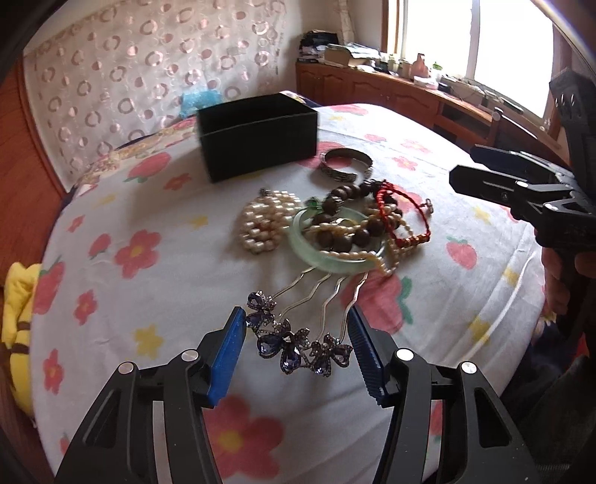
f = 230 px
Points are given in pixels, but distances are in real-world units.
[INFO] the spot at pixel x=259, y=112 distance from the spot at pixel x=146, y=110: 187.0 cm
[INFO] the spot at pixel x=400, y=232 distance to camera: 17.8 cm
[INFO] nearest pick (the spot at pixel x=259, y=112, the spot at pixel x=301, y=202): The spot at pixel x=301, y=202
[INFO] the spot at pixel x=172, y=139 or the spot at pixel x=442, y=274 nearer camera: The spot at pixel x=442, y=274
[INFO] far object the spot at pixel x=146, y=110 vs the spot at pixel x=281, y=153: The spot at pixel x=146, y=110
